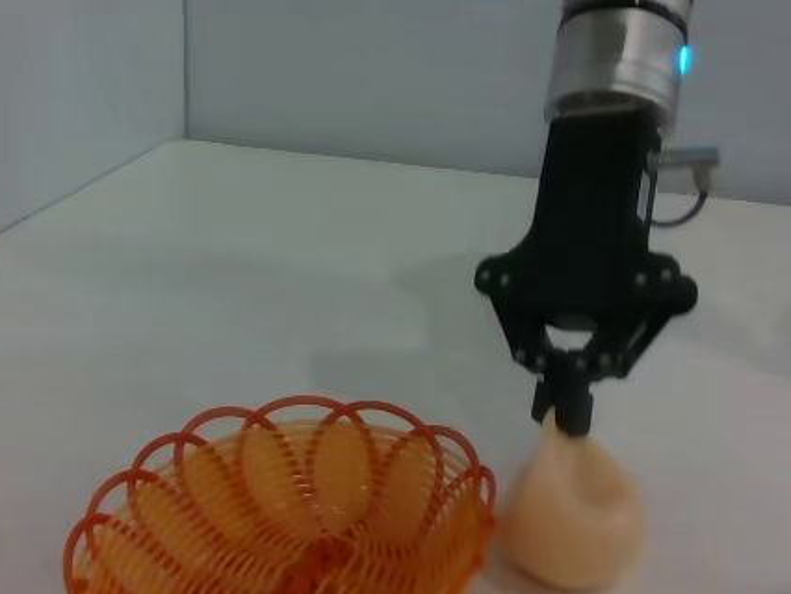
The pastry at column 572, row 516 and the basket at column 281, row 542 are 0.11m apart.
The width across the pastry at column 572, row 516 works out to 0.05m.
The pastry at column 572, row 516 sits 0.42m from the camera.
